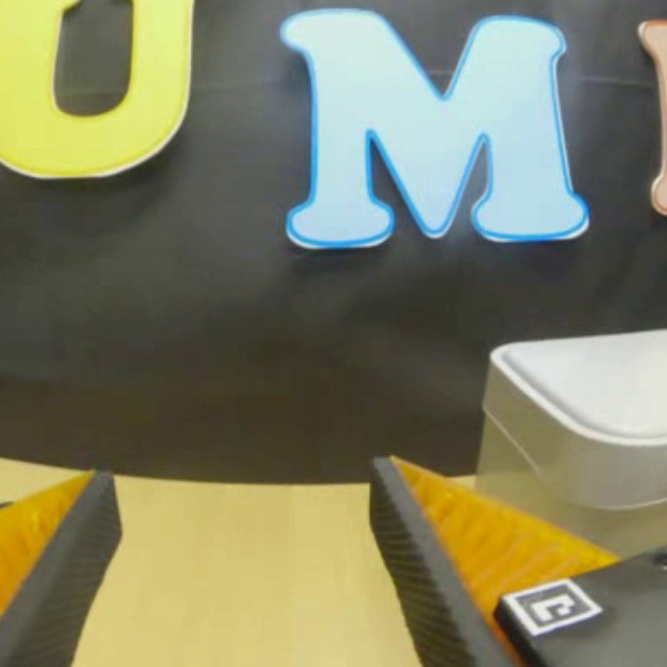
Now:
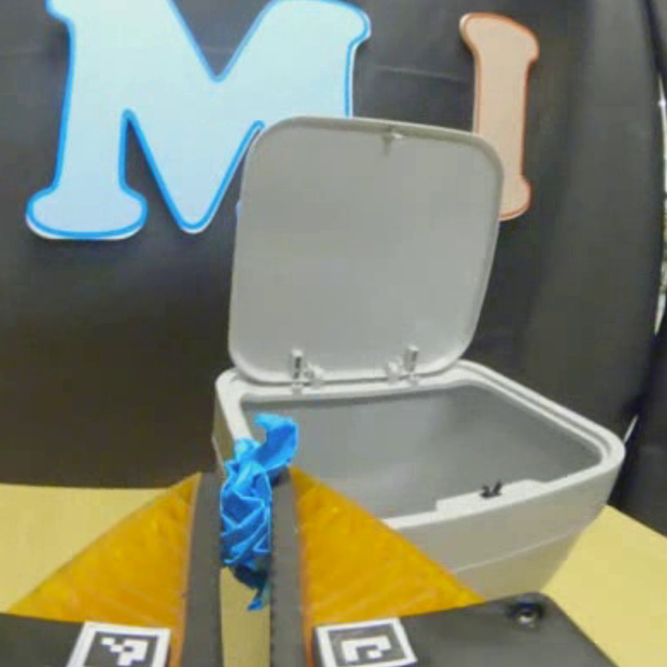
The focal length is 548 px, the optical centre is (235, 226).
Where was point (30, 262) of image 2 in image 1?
[288, 271]
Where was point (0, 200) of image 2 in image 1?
[253, 215]
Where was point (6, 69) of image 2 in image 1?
[245, 97]
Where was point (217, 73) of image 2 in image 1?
[442, 92]
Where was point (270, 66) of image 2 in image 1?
[487, 83]
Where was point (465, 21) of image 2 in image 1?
[642, 29]
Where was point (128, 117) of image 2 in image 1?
[370, 136]
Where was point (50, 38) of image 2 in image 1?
[288, 68]
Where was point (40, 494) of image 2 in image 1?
[281, 491]
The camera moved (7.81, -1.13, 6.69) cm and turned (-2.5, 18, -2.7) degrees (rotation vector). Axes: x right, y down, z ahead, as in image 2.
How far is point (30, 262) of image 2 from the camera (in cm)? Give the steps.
Match in image 1: (288, 271)
Lens distortion: too large to triangulate
Depth by eye ≈ 54.1 cm
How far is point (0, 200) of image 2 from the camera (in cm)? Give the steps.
Match in image 1: (253, 215)
Lens distortion: too large to triangulate
Depth by eye ≈ 53.0 cm
